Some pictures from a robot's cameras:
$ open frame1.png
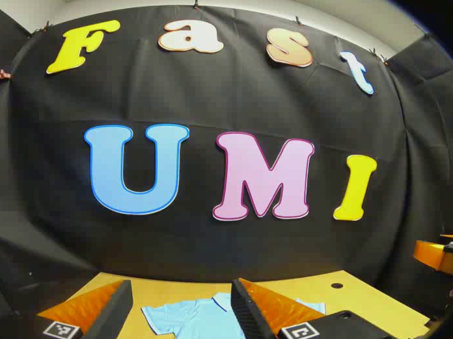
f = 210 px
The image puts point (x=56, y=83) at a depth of 54.2 centimeters.
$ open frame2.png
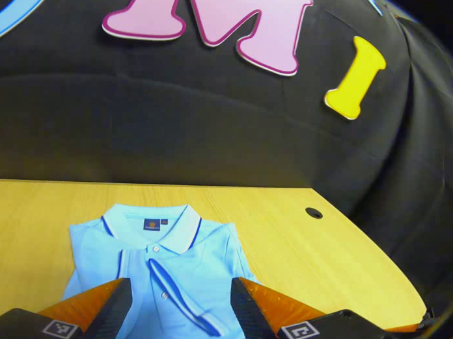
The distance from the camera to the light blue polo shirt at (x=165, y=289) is 20.1 centimeters.
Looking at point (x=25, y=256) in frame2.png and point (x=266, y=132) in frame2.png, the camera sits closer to point (x=25, y=256) in frame2.png.
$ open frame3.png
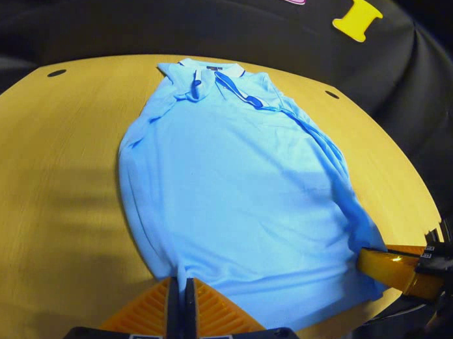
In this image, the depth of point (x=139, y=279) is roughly 12.3 centimeters.
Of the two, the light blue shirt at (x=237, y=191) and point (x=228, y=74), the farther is point (x=228, y=74).
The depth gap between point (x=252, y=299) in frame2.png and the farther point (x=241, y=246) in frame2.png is 20.1 centimeters.
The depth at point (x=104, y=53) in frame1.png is 59.0 centimeters.
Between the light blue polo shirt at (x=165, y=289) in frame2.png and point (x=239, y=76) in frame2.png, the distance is 37.5 centimeters.
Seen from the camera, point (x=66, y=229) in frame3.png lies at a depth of 13.2 centimeters.
